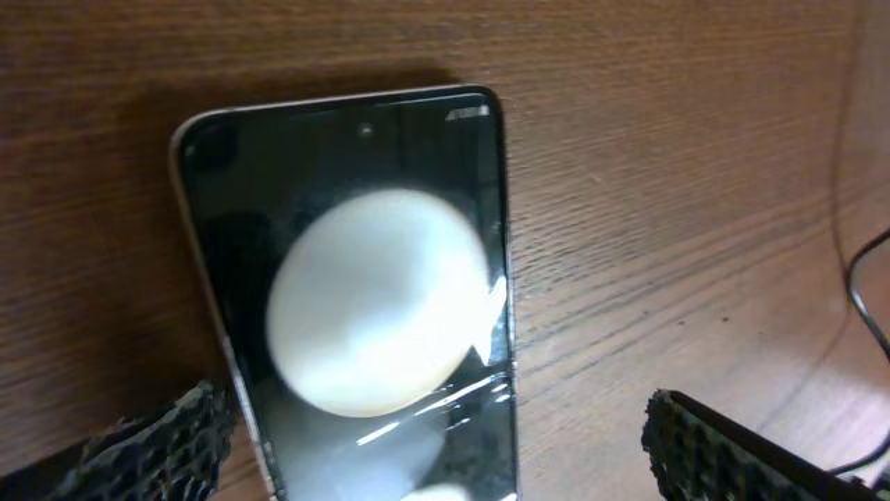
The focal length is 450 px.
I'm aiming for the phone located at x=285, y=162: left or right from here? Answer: left
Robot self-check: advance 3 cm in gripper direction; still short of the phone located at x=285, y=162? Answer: no
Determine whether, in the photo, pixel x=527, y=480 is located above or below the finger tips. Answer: below
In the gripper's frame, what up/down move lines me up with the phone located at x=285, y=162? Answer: up by 5.0 cm
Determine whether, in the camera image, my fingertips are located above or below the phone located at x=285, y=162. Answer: below
